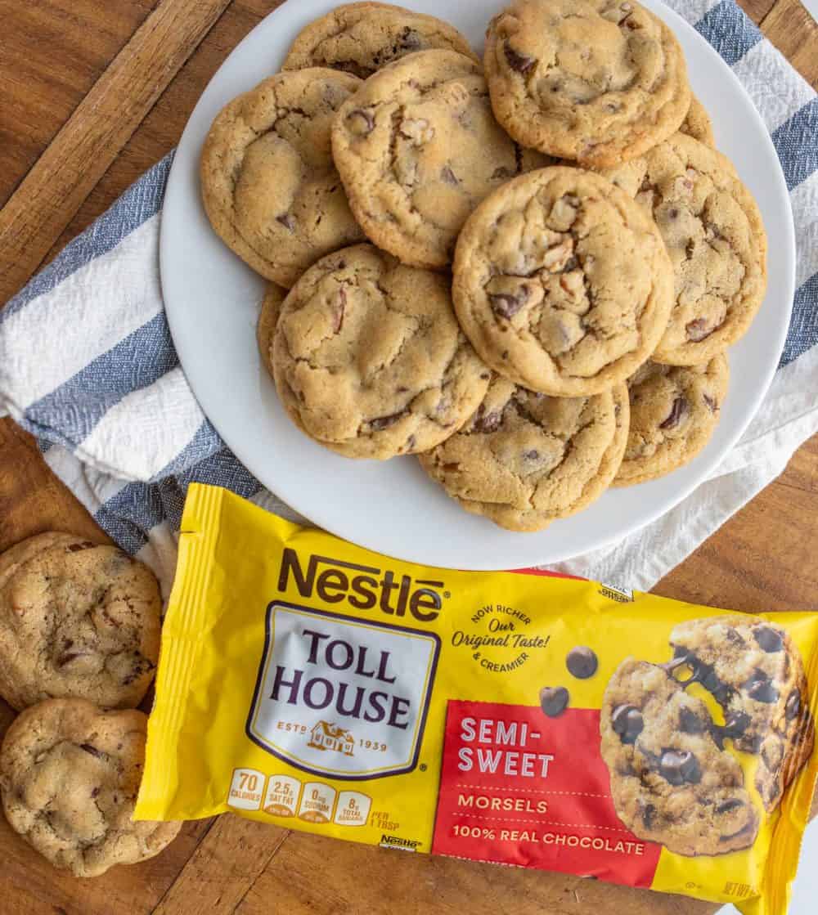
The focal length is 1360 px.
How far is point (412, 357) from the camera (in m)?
0.455
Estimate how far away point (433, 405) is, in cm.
45.4
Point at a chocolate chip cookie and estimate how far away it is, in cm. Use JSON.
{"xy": [563, 282], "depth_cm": 44.5}
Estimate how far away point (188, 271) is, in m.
0.493
